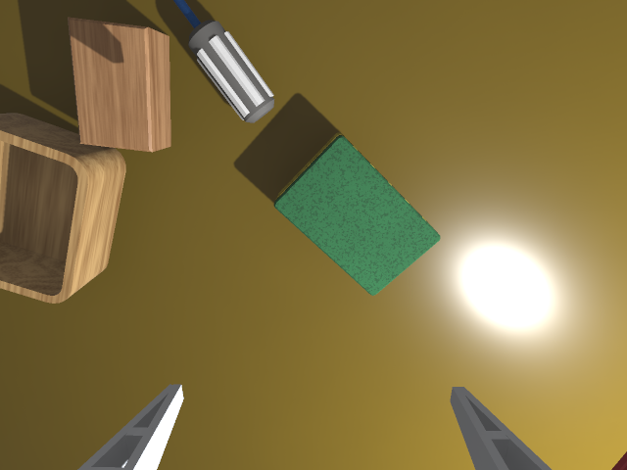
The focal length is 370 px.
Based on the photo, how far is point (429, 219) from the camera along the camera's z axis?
249 mm

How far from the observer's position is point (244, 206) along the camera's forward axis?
0.248 meters

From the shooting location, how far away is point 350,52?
8.48 inches

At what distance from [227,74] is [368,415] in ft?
0.908

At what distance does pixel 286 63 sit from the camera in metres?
0.218

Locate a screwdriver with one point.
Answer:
(228, 67)

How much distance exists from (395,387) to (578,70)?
9.85 inches

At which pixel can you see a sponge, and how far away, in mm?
[356,215], 221 mm

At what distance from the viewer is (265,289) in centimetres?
26.9

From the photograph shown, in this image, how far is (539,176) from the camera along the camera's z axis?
0.238 meters

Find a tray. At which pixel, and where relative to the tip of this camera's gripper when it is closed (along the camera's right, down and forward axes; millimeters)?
(50,207), offset (-177, -71, 125)

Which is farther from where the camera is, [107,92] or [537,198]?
[537,198]

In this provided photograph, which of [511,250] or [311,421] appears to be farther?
[311,421]

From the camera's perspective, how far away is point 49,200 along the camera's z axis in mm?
245

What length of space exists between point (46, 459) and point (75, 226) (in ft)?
0.855

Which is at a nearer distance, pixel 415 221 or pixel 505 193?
pixel 415 221

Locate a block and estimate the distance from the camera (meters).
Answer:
(120,84), 0.194 meters

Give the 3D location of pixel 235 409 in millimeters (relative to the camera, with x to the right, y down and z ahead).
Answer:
(-65, 146, 308)

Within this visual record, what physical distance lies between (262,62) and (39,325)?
256 millimetres

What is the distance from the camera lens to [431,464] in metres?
0.325

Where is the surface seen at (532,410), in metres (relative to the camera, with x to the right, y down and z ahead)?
(0.180, 0.145, 0.303)
